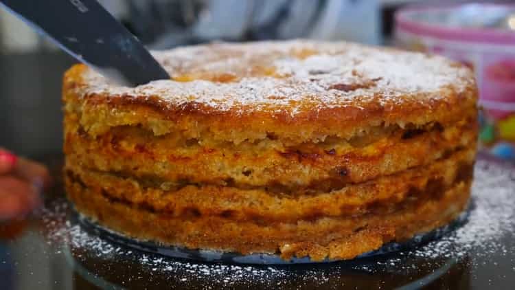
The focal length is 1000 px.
(1) How much distance separates the camera from the apple cake seen at [276, 146]? Measure in mm.
Solution: 506 millimetres
(2) Longest side of the bottom cake layer seen at [275, 232] — how long? Measure in mm.
Solution: 200 millimetres
(3) What is the real-world size of the apple cake seen at [276, 146] at its longest? Measure in mm.
Solution: 215 millimetres
(4) Tell me the distance from the viewpoint to the bottom cake layer seen at [275, 232]. Measure in mm.
Solution: 521 millimetres
